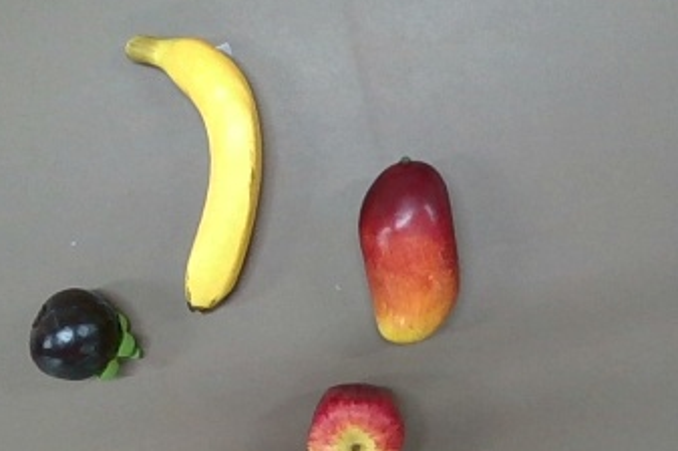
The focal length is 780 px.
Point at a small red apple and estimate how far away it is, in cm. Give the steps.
Position in the image: (357, 427)
Edge pixels: (308, 434), (403, 434)
Size in the image = 403 - 308 = 95 px
Physical size ≈ 6.3 cm
Distance from the camera = focal length × physical size / size in the image = 780 × 6.3 / 95 = 51.7 cm
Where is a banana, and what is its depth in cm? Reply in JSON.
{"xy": [210, 79], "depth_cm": 51.3}
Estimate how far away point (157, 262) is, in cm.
56.3
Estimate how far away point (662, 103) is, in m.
0.537
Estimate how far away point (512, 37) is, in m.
0.534
